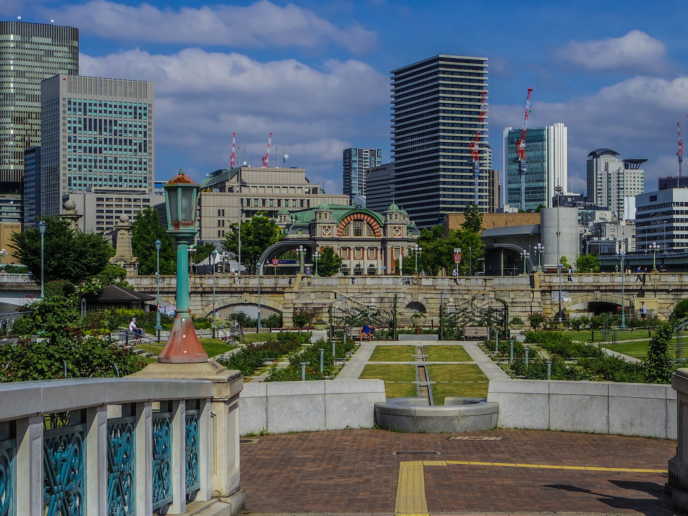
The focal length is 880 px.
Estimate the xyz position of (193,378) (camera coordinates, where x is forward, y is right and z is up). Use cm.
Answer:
(931, -157, -126)

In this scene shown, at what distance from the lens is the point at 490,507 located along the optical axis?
10.7 meters

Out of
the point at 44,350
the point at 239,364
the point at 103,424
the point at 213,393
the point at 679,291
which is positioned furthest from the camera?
the point at 679,291

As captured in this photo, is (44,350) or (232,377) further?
(44,350)

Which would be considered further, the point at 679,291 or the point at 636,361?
the point at 679,291

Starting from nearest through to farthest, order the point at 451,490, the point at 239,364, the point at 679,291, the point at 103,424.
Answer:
the point at 103,424
the point at 451,490
the point at 239,364
the point at 679,291

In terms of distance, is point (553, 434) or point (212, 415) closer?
point (212, 415)

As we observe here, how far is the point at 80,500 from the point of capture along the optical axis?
20.6 feet

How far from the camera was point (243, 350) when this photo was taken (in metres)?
33.8

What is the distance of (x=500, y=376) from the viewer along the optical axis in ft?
83.6

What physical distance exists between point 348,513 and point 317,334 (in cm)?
4024

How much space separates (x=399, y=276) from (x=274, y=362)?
4280 cm

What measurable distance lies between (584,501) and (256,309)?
223ft

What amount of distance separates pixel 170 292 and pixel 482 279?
91.8 feet

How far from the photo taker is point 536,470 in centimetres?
1390

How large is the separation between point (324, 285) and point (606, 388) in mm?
58999

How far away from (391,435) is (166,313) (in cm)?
3366

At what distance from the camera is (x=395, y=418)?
60.7 ft

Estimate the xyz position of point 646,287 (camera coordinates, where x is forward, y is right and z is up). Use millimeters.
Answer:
(74898, 25886, -2544)

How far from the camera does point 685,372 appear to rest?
980 cm

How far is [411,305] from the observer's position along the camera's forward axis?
75841 millimetres

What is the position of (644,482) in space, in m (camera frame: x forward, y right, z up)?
(13.10, 4.48, -3.35)

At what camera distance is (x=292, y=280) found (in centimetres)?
7829
